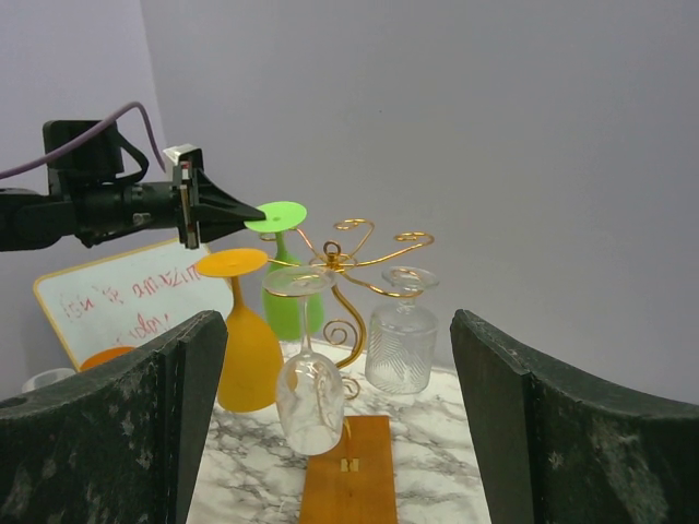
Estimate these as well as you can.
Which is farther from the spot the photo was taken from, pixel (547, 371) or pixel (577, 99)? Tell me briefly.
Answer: That's pixel (577, 99).
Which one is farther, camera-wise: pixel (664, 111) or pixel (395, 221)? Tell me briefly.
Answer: Pixel (395, 221) is farther.
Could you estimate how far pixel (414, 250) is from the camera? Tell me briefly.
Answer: 817 millimetres.
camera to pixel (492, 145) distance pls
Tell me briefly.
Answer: That's 694 millimetres.
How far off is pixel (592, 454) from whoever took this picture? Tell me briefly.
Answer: About 60 millimetres.
